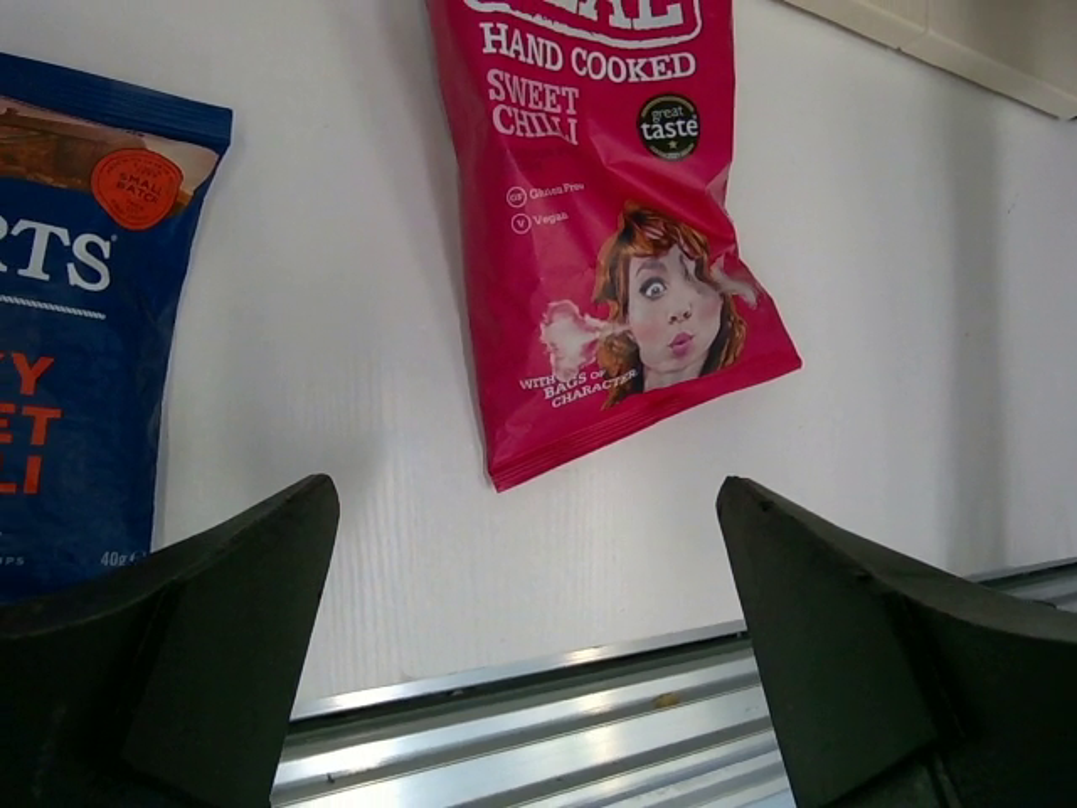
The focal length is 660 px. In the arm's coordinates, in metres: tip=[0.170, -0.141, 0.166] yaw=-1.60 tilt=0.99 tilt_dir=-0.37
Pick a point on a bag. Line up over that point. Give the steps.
Bag: pixel (618, 312)
Spot straight below the gripper: (367, 462)
Error right in the picture ~ 0.101 m
Error up in the picture ~ 0.070 m
Picture right, in the arm's axes = (cos(yaw), sin(yaw)) = (cos(-1.60), sin(-1.60)) = (-0.029, -1.000)
Picture up, in the arm's axes = (-sin(yaw), cos(yaw)) = (1.000, -0.029)
Move = error right * picture right + error up * picture up = 0.101 * (-0.029, -1.000) + 0.070 * (1.000, -0.029) = (0.067, -0.103) m
Goal = tip + move = (0.170, -0.141) + (0.067, -0.103) = (0.237, -0.244) m
Length of the move = sqrt(0.067**2 + (-0.103)**2) = 0.123 m
Lined up before moving (within 0.02 m)? 0.123 >= 0.02, so no
